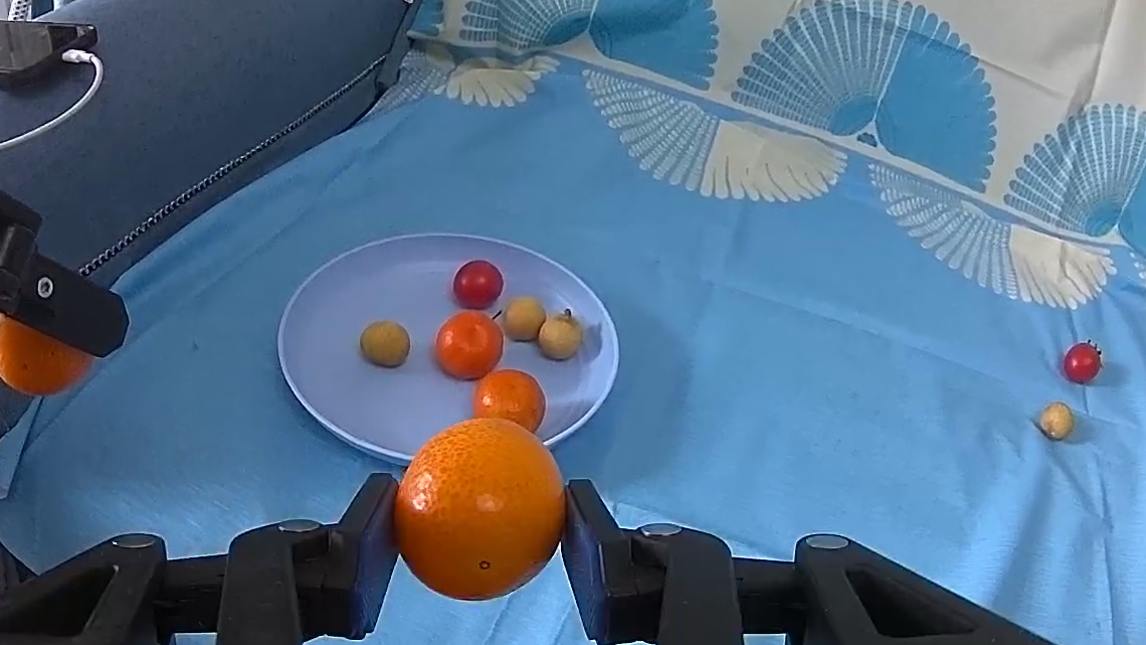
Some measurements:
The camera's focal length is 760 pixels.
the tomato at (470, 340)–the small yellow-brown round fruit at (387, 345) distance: 4.8 centimetres
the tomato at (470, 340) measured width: 3.7 centimetres
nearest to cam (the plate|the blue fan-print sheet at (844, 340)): The plate
